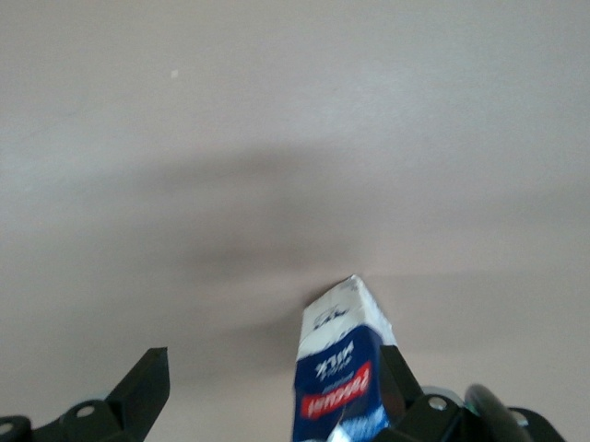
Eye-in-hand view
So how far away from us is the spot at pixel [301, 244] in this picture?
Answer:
38.9 centimetres
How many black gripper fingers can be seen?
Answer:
Two
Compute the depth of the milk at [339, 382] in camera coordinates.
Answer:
24.3 centimetres
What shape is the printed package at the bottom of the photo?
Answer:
It is a tall, narrow box shape with flat sides and a slanted top.
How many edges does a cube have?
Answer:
Twelve edges
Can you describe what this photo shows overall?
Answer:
A package printed in white, blue and red is next to part of a black gripper at the bottom of the view. Behind it is a plain, pale grey surface with soft, blurry shadows. The rest of the view is mostly empty.
